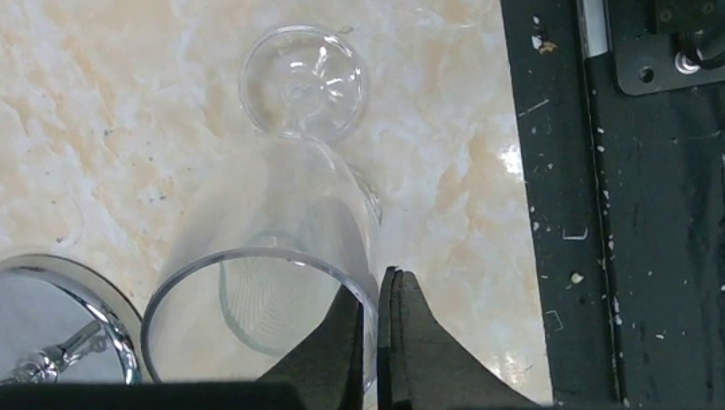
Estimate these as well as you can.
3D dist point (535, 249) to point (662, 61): 0.125 meters
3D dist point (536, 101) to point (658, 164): 0.074 meters
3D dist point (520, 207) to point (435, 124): 0.068 meters
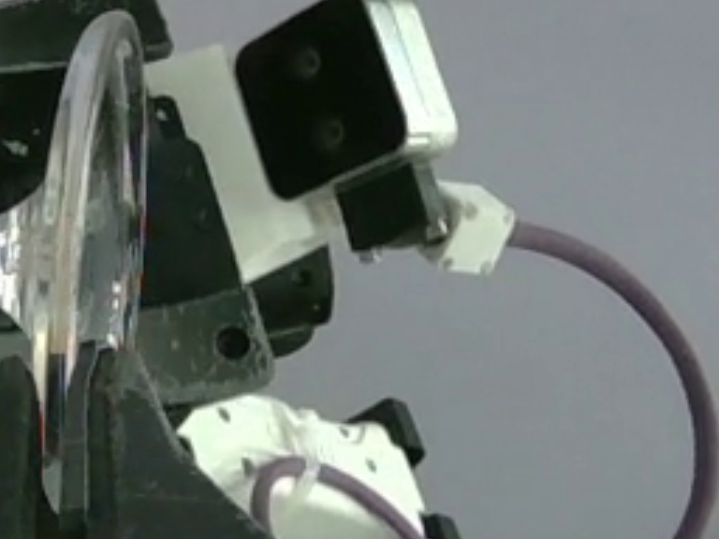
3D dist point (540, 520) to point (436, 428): 0.097 meters
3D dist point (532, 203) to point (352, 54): 0.596 meters
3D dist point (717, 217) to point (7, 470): 0.804 meters
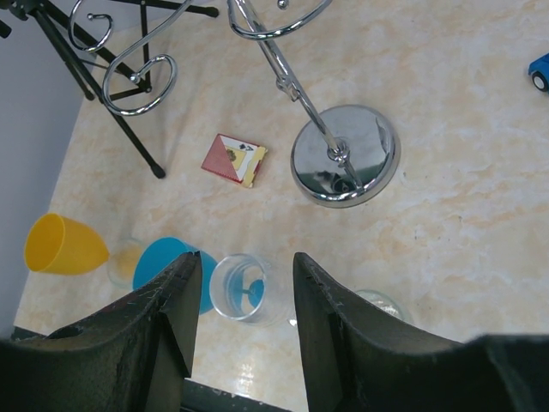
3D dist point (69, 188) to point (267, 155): 0.474 meters
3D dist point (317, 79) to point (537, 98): 0.283 meters
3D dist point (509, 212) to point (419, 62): 0.235 meters
